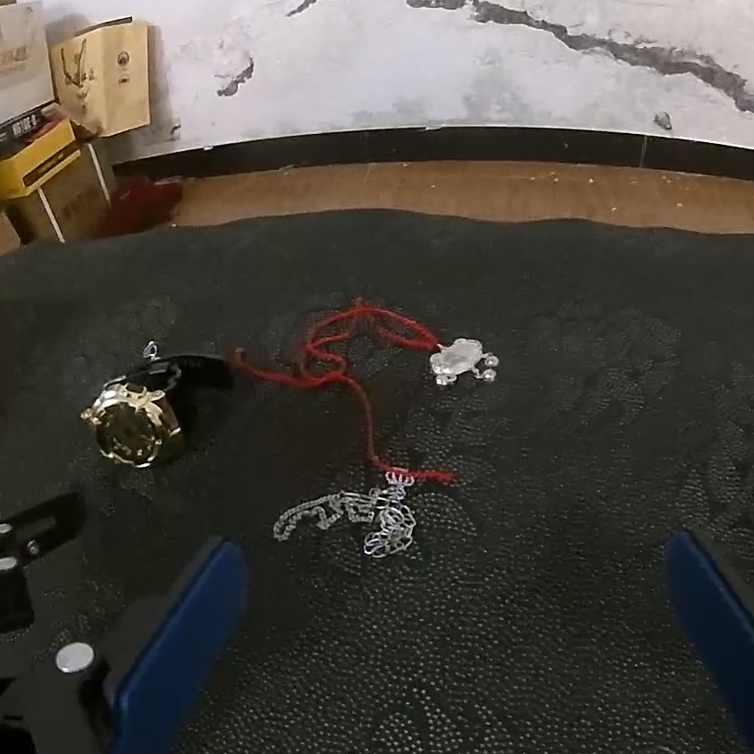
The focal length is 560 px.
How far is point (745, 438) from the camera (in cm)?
26.7
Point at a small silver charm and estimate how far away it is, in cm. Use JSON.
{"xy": [462, 357], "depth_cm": 30.6}
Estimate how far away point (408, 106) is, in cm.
141.1
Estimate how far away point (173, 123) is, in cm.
143.6
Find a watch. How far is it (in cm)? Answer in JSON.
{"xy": [136, 422], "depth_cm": 24.8}
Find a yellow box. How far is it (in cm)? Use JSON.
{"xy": [20, 173], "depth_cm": 96.6}
